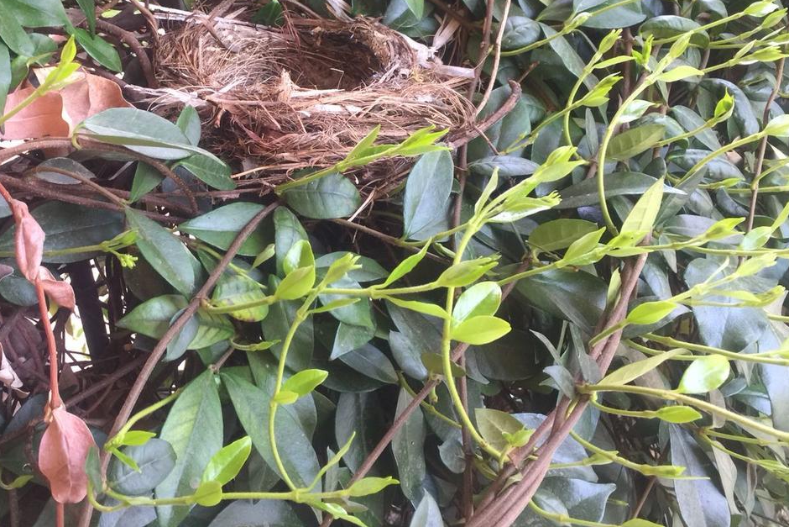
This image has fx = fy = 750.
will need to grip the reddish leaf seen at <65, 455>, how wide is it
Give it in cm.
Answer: 1.7 cm
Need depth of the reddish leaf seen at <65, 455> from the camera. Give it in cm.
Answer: 26.6 cm
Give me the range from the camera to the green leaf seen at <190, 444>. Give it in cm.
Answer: 30.1 cm
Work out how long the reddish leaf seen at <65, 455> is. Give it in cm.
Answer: 3.4 cm
